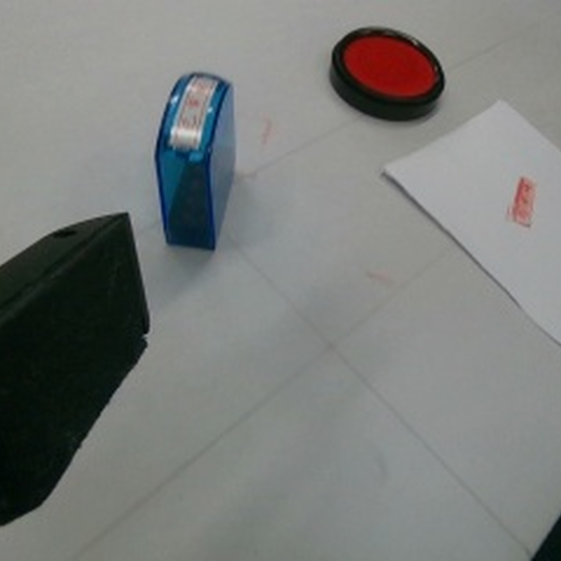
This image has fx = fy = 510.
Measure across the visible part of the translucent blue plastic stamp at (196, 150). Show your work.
True size: about 6.9 cm
Endpoints: (196, 73), (196, 246)
Size in pixels = 246 - 73 = 173 px
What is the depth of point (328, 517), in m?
0.174
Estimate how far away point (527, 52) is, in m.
0.362
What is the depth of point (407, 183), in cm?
26.5
